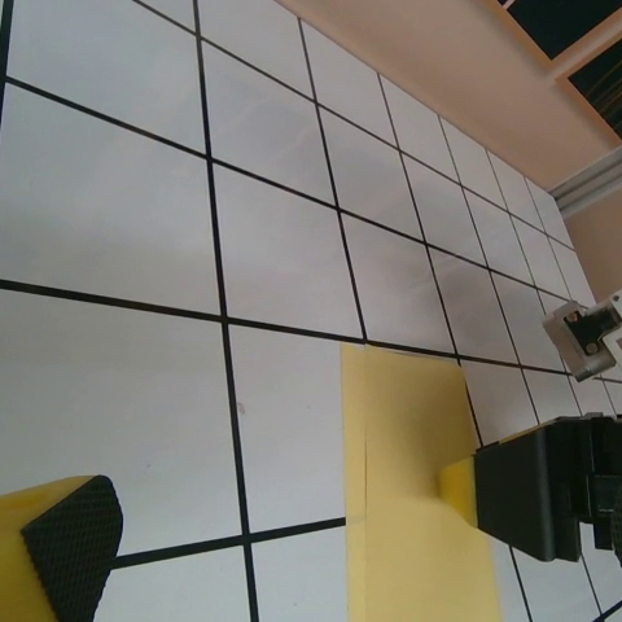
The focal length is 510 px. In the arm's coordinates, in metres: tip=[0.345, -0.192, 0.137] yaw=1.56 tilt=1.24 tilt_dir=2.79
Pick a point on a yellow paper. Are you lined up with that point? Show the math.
Yellow paper: pixel (420, 564)
Where the gripper would land if lowered straight down: (94, 581)
Error right in the image: about 0.166 m
Error up in the image: about 0.027 m
Image right, in the arm's axes = (cos(yaw), sin(yaw)) = (cos(1.56), sin(1.56)) = (0.011, 1.000)
Image up, in the arm's axes = (-sin(yaw), cos(yaw)) = (-1.000, 0.011)
Move = error right * image right + error up * image up = 0.166 * (0.011, 1.000) + 0.027 * (-1.000, 0.011) = (-0.025, 0.166) m
Goal = tip + move = (0.345, -0.192) + (-0.025, 0.166) = (0.320, -0.026) m
Length of the move = sqrt((-0.025)^2 + 0.166^2) = 0.168 m
Lined up (within 0.02 m)? 0.168 >= 0.02, so no
